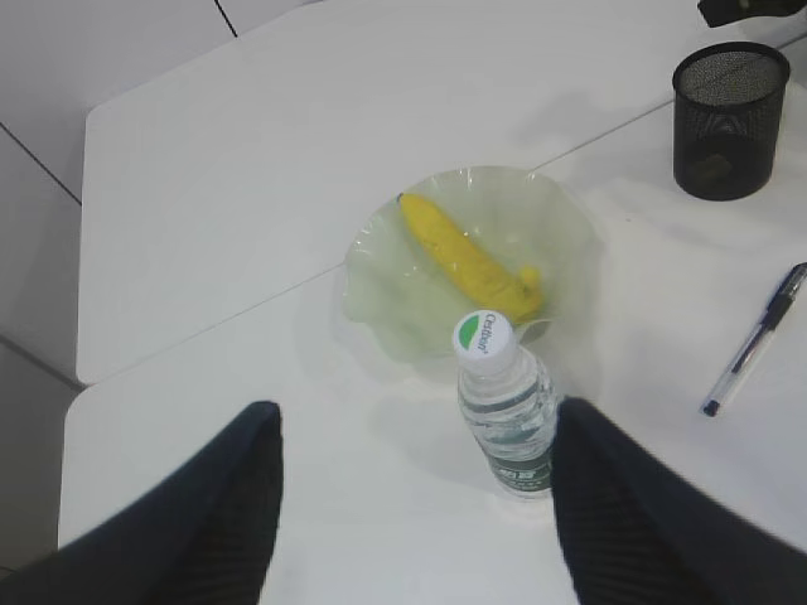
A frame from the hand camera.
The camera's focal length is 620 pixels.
How far off is the pen from the hand's fingertips? Reply in plain English.
=> The separation between the fingertips and the pen measures 40.2 centimeters.
How far to the left or right of where the gripper is pointing is the banana? Reply in plain English.
=> To be in line with the banana, the fingertips should slide 5.9 centimeters right.
How far left or right of the fingertips is the bottle @ [508, 400]? Reply in plain English.
=> The left/right displacement of the bottle @ [508, 400] relative to the tool tip is 5.4 centimeters right.
The bottle @ [508, 400] is how far from the camera? Reply in plain English.
=> The distance from the camera to the bottle @ [508, 400] comes out to 34.2 centimeters.
